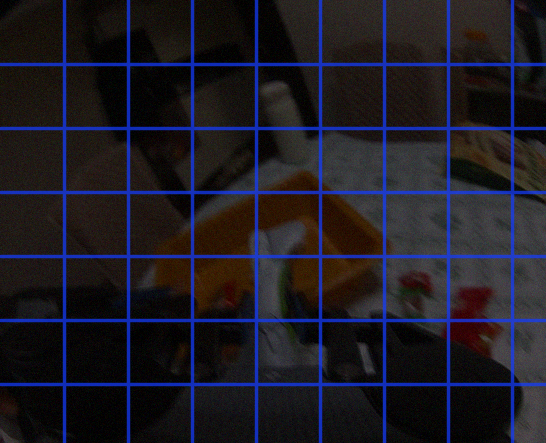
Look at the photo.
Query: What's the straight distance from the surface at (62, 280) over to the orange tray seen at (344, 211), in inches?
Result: About 85.0 in
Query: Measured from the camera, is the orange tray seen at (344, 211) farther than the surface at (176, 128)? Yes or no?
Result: No
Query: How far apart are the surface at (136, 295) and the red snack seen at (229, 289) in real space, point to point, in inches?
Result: About 5.9 in
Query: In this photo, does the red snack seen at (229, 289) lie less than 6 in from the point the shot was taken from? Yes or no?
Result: No
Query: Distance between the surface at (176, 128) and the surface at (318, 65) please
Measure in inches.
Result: About 58.4 in
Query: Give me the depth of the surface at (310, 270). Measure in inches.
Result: About 13.0 in
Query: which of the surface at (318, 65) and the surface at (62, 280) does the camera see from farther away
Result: The surface at (62, 280)
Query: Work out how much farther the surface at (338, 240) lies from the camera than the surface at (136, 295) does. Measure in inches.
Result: About 5.7 in
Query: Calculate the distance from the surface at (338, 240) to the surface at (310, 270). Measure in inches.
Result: About 2.1 in
